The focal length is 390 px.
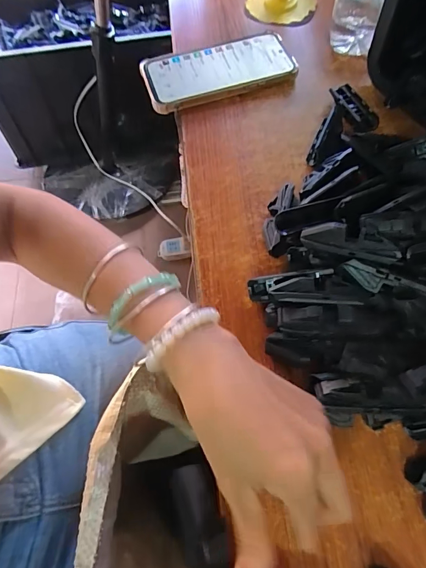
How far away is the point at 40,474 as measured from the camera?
36.0 centimetres

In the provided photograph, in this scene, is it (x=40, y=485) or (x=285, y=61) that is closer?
(x=40, y=485)

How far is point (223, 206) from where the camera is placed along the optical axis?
0.365 m

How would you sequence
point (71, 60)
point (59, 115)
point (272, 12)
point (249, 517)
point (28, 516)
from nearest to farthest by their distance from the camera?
point (249, 517) → point (28, 516) → point (272, 12) → point (71, 60) → point (59, 115)

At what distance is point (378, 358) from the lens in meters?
0.263

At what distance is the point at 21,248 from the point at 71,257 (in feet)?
0.115

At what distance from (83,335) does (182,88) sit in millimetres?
306

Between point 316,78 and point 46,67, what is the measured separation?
69.3 cm

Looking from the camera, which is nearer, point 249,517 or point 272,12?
point 249,517

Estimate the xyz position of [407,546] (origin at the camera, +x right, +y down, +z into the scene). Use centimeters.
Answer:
(12.6, 16.9, 24.7)

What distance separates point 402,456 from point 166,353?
0.185 m

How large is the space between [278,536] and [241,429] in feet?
0.345

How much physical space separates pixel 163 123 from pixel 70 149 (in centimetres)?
27.5

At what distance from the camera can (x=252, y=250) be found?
34.5 cm

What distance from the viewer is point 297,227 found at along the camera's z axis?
1.008 feet

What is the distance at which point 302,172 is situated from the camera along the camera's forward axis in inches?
14.96

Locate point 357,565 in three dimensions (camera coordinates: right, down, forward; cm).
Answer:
(9.2, 17.9, 24.5)

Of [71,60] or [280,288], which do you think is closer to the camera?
[280,288]

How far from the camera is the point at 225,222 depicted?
14.12 inches

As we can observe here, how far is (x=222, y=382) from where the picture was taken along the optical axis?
8.38 inches

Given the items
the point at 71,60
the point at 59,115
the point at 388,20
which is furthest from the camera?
the point at 59,115

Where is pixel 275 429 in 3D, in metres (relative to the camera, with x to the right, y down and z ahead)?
(0.033, 0.076, 0.200)

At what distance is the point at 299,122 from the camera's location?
1.324ft
